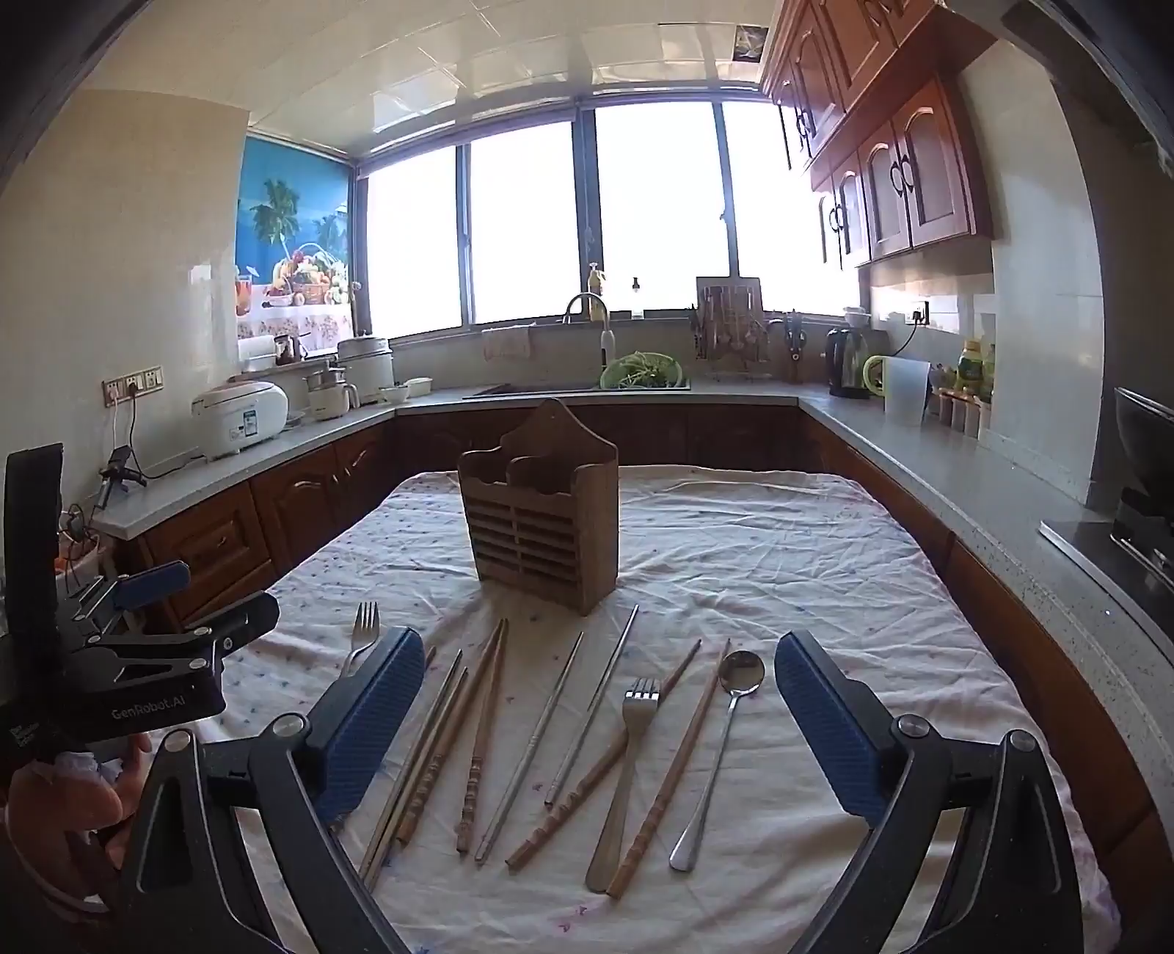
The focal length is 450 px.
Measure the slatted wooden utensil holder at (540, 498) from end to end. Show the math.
Actual span ≈ 19.1 cm
Edge pixels: (538, 406), (538, 595)
Span in pixels = 595 - 406 = 189 px
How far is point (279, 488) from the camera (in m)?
1.060
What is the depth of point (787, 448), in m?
1.367
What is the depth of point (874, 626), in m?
0.348
